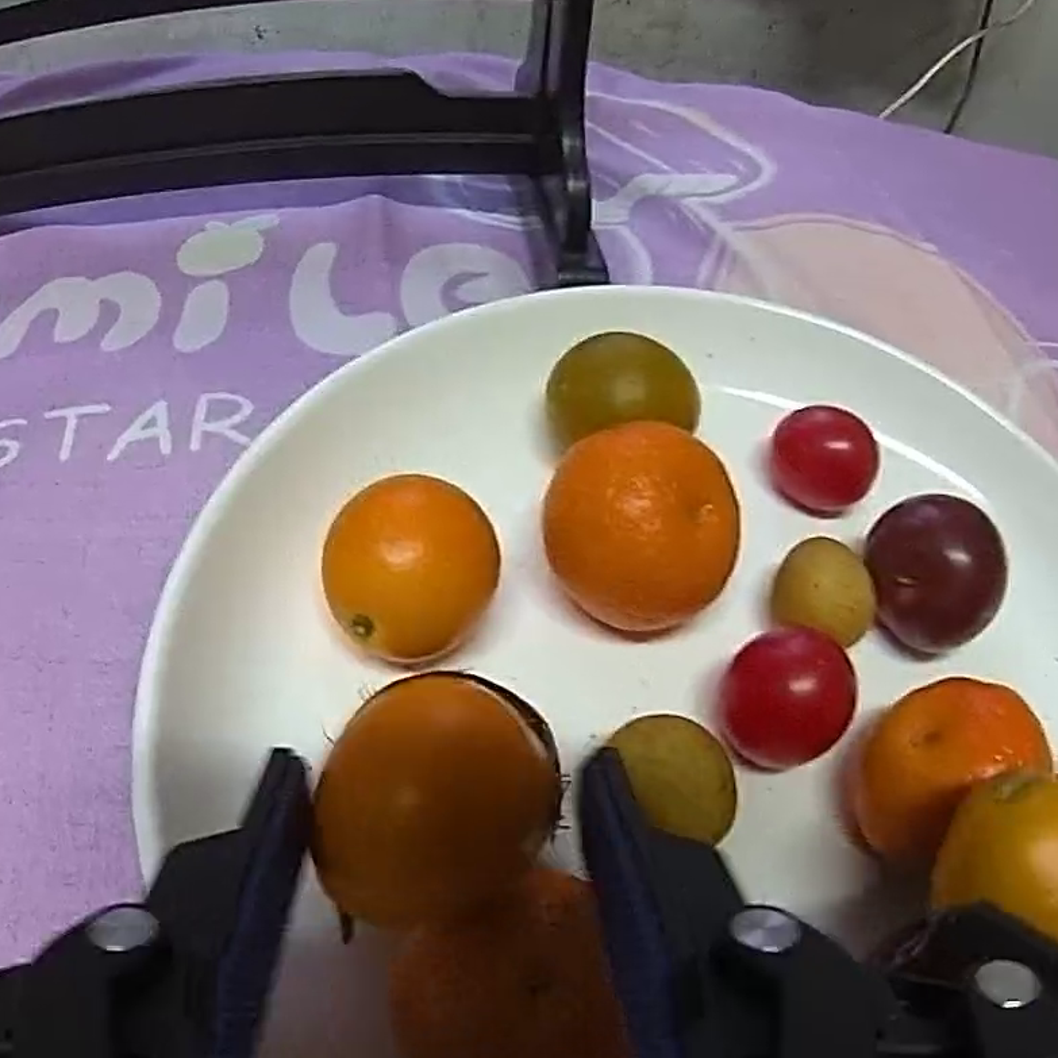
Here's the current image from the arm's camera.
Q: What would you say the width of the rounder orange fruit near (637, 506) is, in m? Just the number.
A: 0.04
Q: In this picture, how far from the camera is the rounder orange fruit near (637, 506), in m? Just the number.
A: 0.16
